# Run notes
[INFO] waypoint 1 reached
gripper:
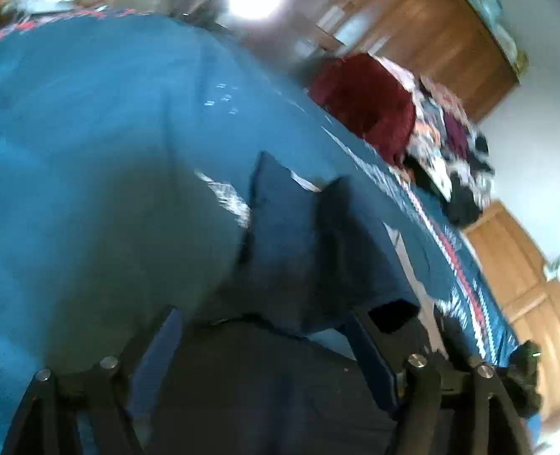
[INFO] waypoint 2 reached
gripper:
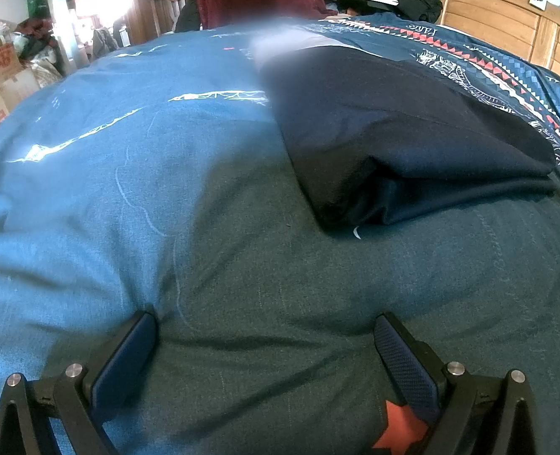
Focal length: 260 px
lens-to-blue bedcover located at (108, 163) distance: 15.5 cm
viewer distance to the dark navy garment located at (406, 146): 11.6 cm
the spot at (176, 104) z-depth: 21.6 cm
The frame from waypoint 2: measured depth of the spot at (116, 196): 13.1 cm
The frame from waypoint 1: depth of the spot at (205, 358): 12.4 cm
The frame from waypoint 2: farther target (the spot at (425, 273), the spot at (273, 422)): the spot at (425, 273)
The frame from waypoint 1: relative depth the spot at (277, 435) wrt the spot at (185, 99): -15.4 cm
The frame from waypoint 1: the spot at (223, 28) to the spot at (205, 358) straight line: 238.8 cm
